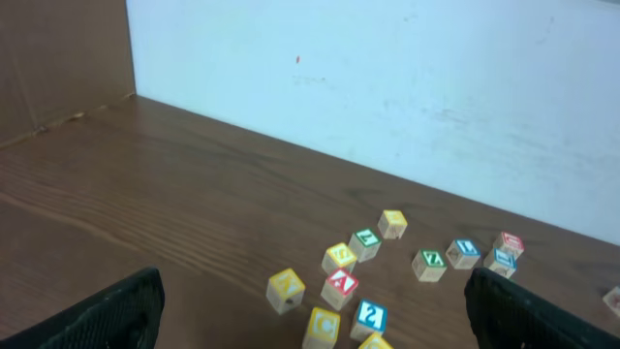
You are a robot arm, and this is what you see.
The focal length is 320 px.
Compute the lateral displacement of the blue-lettered cube @ (461,253) from the center of the fingertips. Report lengths in cm.
Answer: Roughly 21.1 centimetres to the right.
What forward distance along the gripper's axis separates the fingertips from the blue-lettered cube @ (461,253), in cm?
Answer: About 27.8 centimetres along the axis.
Estimate the straight-line distance from the gripper tips to the yellow cube @ (392,222). Report lengths in cm.
Answer: 38.7 centimetres in a straight line.
